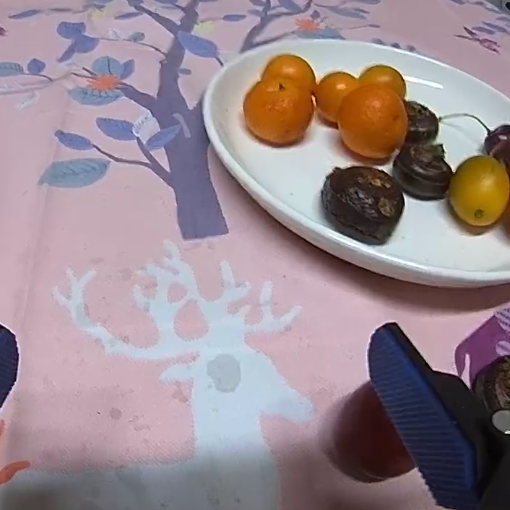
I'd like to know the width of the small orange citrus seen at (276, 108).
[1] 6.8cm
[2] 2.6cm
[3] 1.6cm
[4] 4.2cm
4
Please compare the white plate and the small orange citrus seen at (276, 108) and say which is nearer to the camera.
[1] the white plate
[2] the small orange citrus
1
